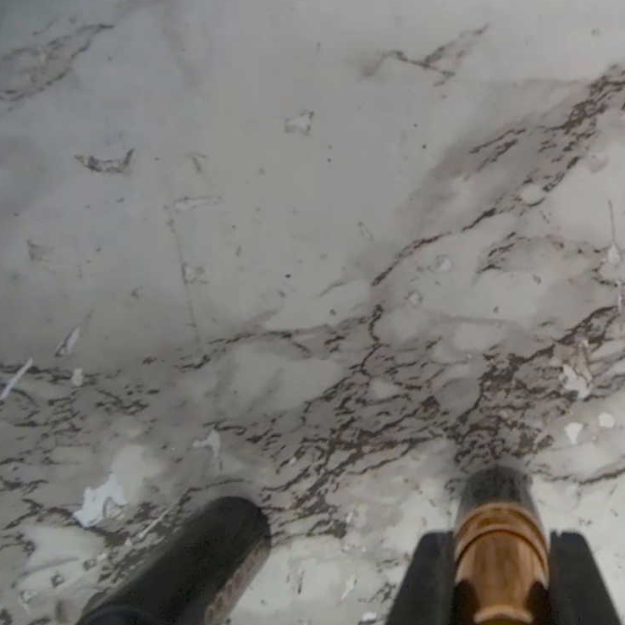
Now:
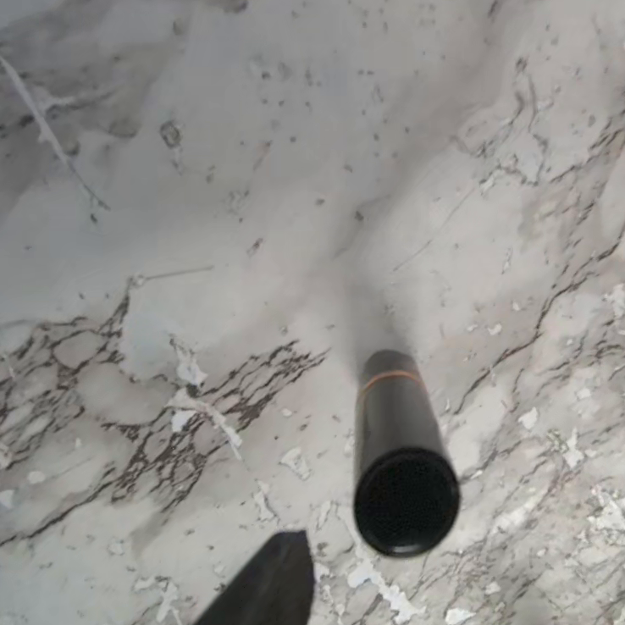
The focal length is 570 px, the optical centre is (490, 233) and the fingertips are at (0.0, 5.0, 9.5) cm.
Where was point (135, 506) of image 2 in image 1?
out of view
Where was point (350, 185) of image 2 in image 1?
out of view
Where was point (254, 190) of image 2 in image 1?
out of view
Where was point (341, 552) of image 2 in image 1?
out of view
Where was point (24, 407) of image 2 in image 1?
[619, 342]
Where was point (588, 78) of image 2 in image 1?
out of view
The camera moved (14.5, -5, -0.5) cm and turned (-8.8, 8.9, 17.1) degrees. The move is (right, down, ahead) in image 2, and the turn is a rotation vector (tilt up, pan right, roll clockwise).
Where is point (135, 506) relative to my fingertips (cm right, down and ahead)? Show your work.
In image 1: out of view, so can't triangulate
Estimated depth ≈ 16.8 cm
Right of the camera ≈ -10.5 cm
Down from the camera ≈ 7.5 cm
From the fingertips = (right, down, depth) − fingertips = (-10.5, 7.5, 16.8) − (0.0, 5.0, 9.5) = (-10.5, 2.5, 7.3) cm
Between the fingers? no
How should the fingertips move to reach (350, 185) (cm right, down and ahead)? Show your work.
In image 1: out of view, so can't triangulate
Estimated depth ≈ 17.7 cm
Right of the camera = (x − centre x) × depth / focal length = (350 − 490) × 17.7 / 570 = -4.3 cm
Down from the camera = (y − centre y) × depth / focal length = (185 − 233) × 17.7 / 570 = -1.5 cm
From the fingertips = (right, down, depth) − fingertips = (-4.3, -1.5, 17.7) − (0.0, 5.0, 9.5) = (-4.3, -6.5, 8.2) cm
Between the fingers? no
